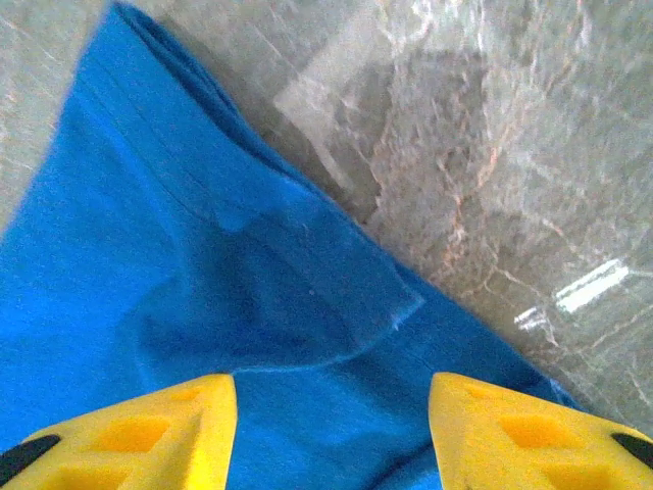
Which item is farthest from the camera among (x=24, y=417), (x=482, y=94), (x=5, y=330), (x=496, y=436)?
(x=24, y=417)

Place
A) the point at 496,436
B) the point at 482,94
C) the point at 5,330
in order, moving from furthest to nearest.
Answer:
the point at 5,330, the point at 482,94, the point at 496,436

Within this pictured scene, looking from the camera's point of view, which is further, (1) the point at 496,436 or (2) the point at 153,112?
(2) the point at 153,112

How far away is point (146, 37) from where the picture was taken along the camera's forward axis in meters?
0.087

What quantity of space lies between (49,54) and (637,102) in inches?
5.38

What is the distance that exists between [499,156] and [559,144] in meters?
0.012

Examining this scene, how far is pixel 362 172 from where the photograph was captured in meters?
0.095

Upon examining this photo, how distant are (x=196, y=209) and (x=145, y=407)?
0.145ft

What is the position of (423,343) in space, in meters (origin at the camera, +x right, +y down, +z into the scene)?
(0.024, 0.026, 0.102)

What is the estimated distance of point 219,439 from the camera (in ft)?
0.271

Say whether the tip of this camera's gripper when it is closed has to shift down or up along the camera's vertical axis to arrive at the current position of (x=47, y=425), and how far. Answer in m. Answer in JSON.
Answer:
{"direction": "down", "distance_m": 0.028}

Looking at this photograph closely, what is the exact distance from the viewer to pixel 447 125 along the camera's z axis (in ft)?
0.288

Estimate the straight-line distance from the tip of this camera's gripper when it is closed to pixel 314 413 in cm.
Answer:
2.7

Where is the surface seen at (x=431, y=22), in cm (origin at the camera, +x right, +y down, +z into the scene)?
(2.1, -4.6, 8.2)

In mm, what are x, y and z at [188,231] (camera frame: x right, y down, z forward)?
(-34, -3, 96)

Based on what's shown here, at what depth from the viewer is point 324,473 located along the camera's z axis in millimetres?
122

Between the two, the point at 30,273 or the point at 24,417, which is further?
the point at 24,417

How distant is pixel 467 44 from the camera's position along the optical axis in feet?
0.270

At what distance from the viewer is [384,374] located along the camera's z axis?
0.349 feet

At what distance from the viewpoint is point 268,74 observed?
0.302 ft

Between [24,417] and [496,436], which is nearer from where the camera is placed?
[496,436]

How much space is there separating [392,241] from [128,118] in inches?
2.67

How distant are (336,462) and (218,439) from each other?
0.171ft

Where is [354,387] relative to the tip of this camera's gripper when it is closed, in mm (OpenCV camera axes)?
(6, 4, 14)

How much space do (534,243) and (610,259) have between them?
0.017m

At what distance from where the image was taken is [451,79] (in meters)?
0.085

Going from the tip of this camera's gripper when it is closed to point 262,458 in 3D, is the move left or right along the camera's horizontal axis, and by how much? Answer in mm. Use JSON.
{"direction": "left", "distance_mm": 22}
